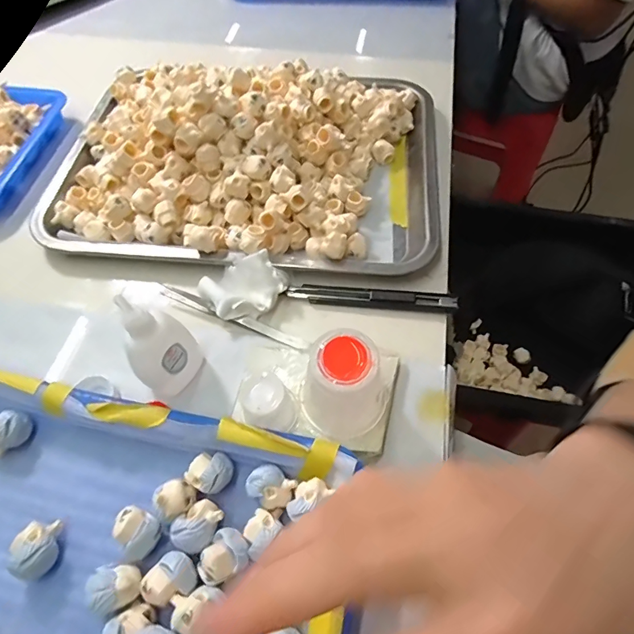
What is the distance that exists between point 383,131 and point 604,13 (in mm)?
547

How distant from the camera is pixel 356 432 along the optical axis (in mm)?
267

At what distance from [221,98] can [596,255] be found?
1.710 ft

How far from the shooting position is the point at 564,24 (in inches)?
27.78

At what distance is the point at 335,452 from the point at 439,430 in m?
0.08

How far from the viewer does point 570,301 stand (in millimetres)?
569

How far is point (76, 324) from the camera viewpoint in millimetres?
332

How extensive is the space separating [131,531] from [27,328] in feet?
0.64

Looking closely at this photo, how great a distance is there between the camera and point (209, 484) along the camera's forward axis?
0.24 m

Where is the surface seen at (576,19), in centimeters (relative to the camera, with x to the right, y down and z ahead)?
(43.1, -49.3, 68.0)

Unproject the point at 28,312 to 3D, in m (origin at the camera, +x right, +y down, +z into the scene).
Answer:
(-0.238, -0.004, 0.338)

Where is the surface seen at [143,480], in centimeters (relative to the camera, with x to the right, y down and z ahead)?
(-11.2, 10.5, 26.4)

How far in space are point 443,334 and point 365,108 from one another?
24.4cm

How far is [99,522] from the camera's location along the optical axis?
24.9 centimetres

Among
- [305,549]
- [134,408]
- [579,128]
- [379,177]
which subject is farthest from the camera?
[579,128]

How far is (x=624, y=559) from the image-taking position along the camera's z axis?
0.422ft

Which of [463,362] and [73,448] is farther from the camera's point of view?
[463,362]

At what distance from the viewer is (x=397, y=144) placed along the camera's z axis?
1.404 ft

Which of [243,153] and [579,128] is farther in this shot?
[579,128]

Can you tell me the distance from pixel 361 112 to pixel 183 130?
0.592 ft

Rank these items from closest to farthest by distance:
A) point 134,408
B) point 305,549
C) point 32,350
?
1. point 305,549
2. point 134,408
3. point 32,350

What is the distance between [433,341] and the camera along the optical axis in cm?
31.6

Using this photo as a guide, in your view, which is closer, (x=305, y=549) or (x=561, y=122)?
(x=305, y=549)
